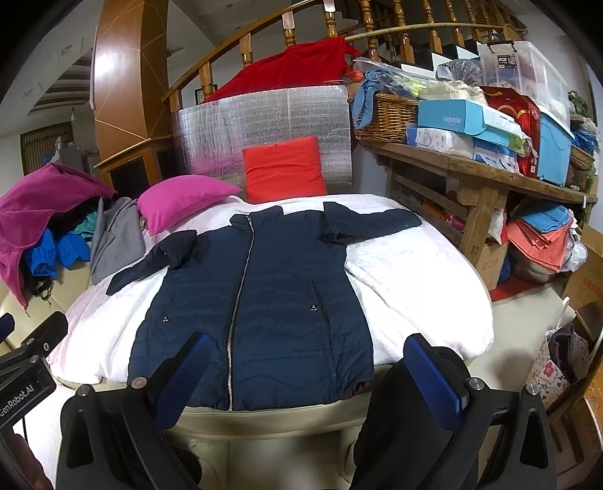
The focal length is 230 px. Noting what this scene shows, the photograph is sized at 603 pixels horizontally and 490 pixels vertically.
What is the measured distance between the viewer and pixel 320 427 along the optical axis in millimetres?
432

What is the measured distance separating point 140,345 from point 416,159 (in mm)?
945

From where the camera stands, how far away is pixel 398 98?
2.191 ft

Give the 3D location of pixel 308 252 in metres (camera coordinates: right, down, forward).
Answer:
(0.008, -0.032, 0.568)

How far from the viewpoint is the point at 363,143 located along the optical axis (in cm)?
108.2

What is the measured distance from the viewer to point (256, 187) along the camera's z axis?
107.3cm

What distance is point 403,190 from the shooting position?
4.115ft

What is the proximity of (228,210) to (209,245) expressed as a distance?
0.270m

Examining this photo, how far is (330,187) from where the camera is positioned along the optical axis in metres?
1.299

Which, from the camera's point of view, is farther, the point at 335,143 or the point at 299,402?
the point at 335,143

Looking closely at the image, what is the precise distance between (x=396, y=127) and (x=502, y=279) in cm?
100.1

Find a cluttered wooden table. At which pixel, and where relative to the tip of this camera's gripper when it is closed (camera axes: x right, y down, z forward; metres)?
(470, 169), offset (0.477, -0.313, 0.370)

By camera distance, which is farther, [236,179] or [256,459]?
[236,179]

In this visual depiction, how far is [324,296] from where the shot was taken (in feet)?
1.423

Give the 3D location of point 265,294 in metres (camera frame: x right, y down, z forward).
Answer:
(-0.079, 0.057, 0.452)

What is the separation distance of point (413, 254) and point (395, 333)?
0.267 meters

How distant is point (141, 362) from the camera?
33.3cm

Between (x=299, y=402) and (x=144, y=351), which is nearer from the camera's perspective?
(x=299, y=402)
